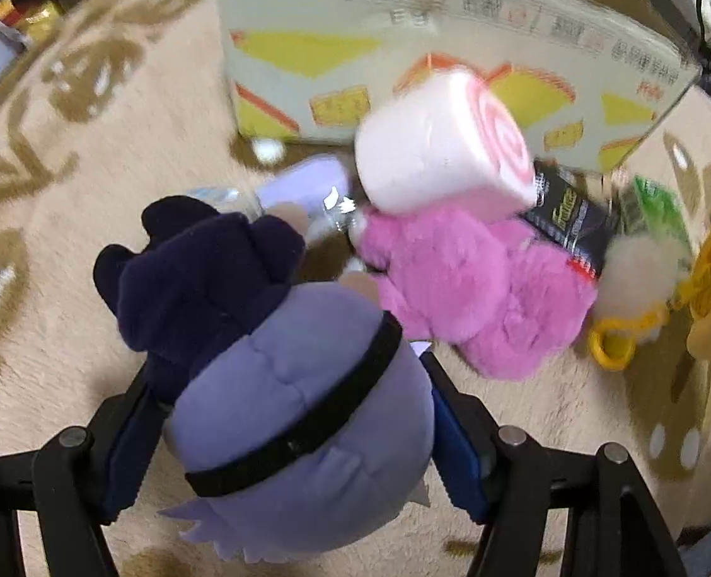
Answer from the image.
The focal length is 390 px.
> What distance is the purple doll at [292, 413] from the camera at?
roughly 7.2 centimeters
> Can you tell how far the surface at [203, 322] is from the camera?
roughly 8.0 centimeters
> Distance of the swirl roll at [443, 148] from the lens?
roughly 12.2 centimeters
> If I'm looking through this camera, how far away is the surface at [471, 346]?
roughly 16.0 centimeters
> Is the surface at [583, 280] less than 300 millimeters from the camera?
yes
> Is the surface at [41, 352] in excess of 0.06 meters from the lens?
yes
